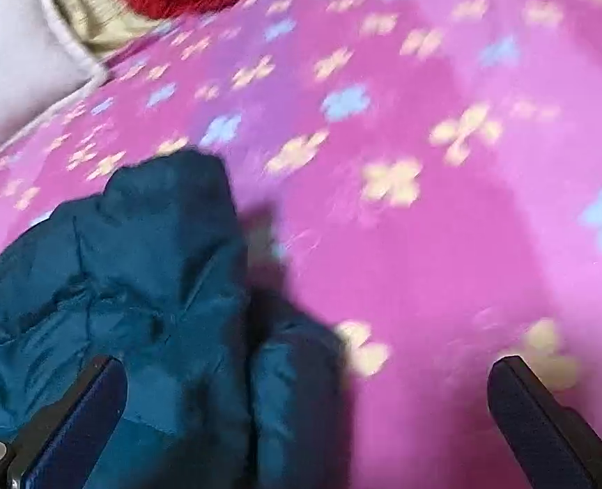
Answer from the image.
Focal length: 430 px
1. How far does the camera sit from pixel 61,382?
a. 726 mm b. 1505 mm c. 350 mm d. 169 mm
d
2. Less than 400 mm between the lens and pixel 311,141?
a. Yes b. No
a
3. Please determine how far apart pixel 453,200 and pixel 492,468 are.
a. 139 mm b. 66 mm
a
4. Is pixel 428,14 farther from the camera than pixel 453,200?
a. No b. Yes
b
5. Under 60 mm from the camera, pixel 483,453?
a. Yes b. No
b
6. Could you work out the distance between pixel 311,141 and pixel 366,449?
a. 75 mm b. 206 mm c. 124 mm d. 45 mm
b
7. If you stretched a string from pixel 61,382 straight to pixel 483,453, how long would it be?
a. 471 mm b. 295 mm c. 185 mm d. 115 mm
c
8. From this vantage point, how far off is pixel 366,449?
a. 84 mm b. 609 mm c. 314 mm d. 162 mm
d
